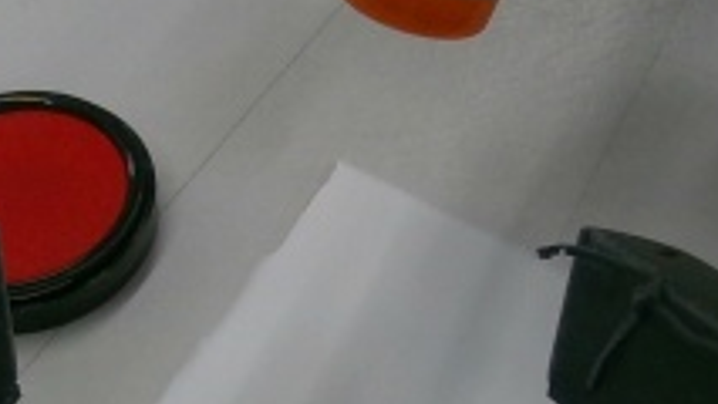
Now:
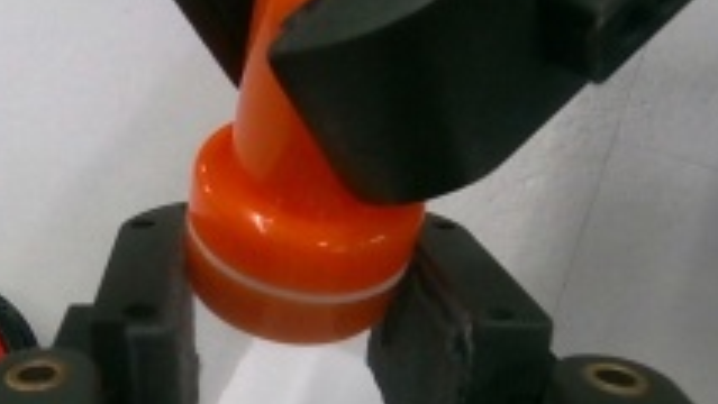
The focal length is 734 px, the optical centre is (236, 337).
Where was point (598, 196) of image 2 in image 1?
[636, 100]
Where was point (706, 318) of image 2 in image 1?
[717, 203]
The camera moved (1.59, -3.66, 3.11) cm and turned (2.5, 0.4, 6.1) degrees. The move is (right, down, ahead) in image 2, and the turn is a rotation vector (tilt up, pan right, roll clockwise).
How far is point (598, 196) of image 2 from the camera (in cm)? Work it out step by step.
Same point in image 1: (636, 100)
Lens distortion: small
With the camera's turn undone = (636, 100) rotated by (-2.5, -0.4, -6.1) degrees = (599, 96)
Disparity in y = 96 - 196 = -100 px
Pixels from centre = 96 - 337 = -241 px
Depth = (focal length × move down - pixels from centre × move ahead) / disparity = (734 × (-3.66) - (-241) × 3.11) / (-100) = (-2686.44 - (-749.51)) / (-100) = -1936.93 / (-100) = 19.4 cm
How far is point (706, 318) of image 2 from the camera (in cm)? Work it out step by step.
Same point in image 1: (717, 203)
Lens distortion: small
With the camera's turn undone = (717, 203) rotated by (-2.5, -0.4, -6.1) degrees = (691, 187)
Disparity in y = 187 - 318 = -131 px
Pixels from centre = 187 - 337 = -150 px
Depth = (focal length × move down - pixels from centre × move ahead) / disparity = (734 × (-3.66) - (-150) × 3.11) / (-131) = (-2686.44 - (-466.5)) / (-131) = -2219.94 / (-131) = 16.9 cm
